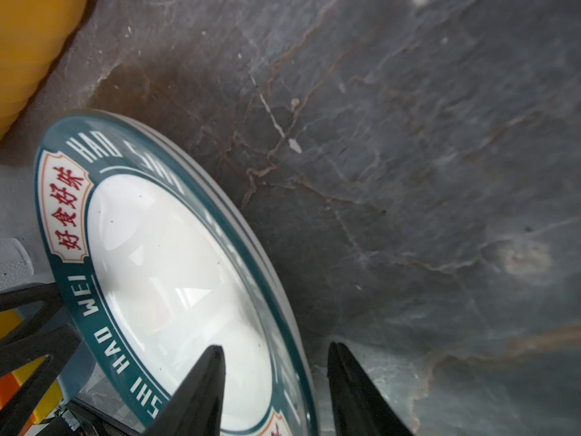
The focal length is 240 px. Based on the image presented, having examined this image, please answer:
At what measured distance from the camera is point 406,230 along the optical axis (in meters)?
0.082

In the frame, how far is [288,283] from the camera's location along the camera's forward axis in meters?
0.110

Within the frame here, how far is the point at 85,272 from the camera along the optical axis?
0.512ft

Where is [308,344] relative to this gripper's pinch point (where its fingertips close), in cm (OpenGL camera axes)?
(1.5, -0.6, -2.3)

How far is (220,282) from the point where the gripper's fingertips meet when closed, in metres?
0.038

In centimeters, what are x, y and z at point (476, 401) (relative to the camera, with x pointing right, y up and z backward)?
(6.5, -6.0, -9.0)

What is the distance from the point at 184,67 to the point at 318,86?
2.35 inches

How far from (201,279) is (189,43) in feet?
0.315

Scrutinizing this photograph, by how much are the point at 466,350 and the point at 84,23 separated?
0.211m

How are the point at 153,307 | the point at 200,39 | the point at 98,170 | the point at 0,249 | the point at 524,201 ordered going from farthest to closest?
1. the point at 0,249
2. the point at 153,307
3. the point at 98,170
4. the point at 200,39
5. the point at 524,201

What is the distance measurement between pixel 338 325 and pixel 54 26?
0.171m

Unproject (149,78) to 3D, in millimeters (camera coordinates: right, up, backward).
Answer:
(-65, 60, -108)

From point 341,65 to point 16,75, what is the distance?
0.529 feet

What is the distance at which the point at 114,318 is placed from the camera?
16.4 cm

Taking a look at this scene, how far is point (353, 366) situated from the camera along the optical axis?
8.0 centimetres

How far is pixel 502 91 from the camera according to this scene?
2.47 inches

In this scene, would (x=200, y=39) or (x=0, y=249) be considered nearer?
(x=200, y=39)

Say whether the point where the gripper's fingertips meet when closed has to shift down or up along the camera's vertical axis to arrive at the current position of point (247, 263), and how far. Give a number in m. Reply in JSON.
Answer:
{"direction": "up", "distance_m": 0.038}

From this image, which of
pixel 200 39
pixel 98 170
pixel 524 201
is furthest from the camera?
pixel 98 170

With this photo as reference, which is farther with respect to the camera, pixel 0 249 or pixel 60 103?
pixel 0 249

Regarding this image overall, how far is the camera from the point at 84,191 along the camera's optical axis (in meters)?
0.124

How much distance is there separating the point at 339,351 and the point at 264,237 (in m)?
0.050

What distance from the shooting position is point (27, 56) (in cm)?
10.6

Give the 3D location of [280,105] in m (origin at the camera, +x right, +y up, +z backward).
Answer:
(-0.004, 0.037, -0.087)

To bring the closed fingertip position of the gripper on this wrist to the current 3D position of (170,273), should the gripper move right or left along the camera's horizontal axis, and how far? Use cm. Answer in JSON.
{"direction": "left", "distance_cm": 5.7}

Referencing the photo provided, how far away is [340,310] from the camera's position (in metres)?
0.103

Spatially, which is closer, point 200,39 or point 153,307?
point 200,39
